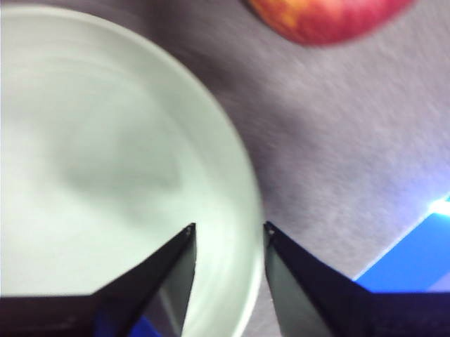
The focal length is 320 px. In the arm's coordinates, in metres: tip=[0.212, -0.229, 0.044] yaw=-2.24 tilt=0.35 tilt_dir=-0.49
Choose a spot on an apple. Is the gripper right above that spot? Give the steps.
Apple: at (305, 21)
Going straight down, the gripper lands at: (233, 222)
Gap right in the picture ≈ 0.029 m
Gap up in the picture ≈ 0.079 m
Picture right, in the arm's axes = (cos(yaw), sin(yaw)) = (cos(-2.24), sin(-2.24)) = (-0.620, -0.784)
Picture up, in the arm's axes = (-sin(yaw), cos(yaw)) = (0.784, -0.620)
Move = gap right * picture right + gap up * picture up = 0.029 * (-0.620, -0.784) + 0.079 * (0.784, -0.620) = (0.044, -0.072) m
Target = tip + move = (0.212, -0.229) + (0.044, -0.072) = (0.256, -0.301) m
Length of the move = sqrt(0.044^2 + (-0.072)^2) = 0.084 m
Lined up (within 0.02 m)? 0.084 >= 0.02, so no
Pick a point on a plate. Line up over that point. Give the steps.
Plate: at (122, 154)
Going straight down, the gripper lands at: (233, 222)
Gap right in the picture ≈ -0.057 m
Gap up in the picture ≈ 0.034 m
Picture right, in the arm's axes = (cos(yaw), sin(yaw)) = (cos(-2.24), sin(-2.24)) = (-0.620, -0.784)
Picture up, in the arm's axes = (-sin(yaw), cos(yaw)) = (0.784, -0.620)
Move = gap right * picture right + gap up * picture up = -0.057 * (-0.620, -0.784) + 0.034 * (0.784, -0.620) = (0.062, 0.024) m
Target = tip + move = (0.212, -0.229) + (0.062, 0.024) = (0.274, -0.205) m
Length of the move = sqrt(0.062^2 + 0.024^2) = 0.066 m
Lined up before moving (within 0.02 m)? 0.066 >= 0.02, so no
